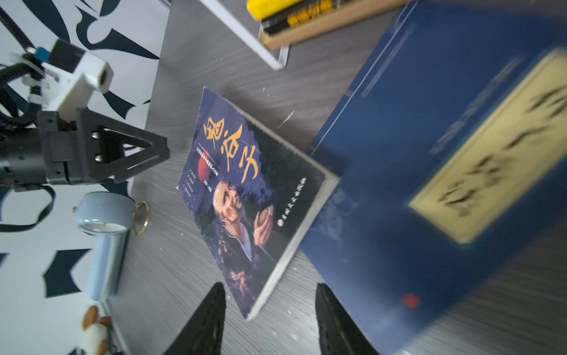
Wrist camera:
[request] Say the depth of the navy book at (x=429, y=172).
[reply] approximately 0.117 metres
[request] Along the viewing direction, how far away is the surface at (x=130, y=162)?
[reply] approximately 0.212 metres
[request] depth of the surface at (x=366, y=239)
[reply] approximately 0.133 metres
[request] depth from camera for the surface at (x=201, y=59)
[reply] approximately 0.359 metres
[request] Check whether the surface at (x=486, y=316) lies at a greater depth than the surface at (x=181, y=219). Yes or no?
[reply] no
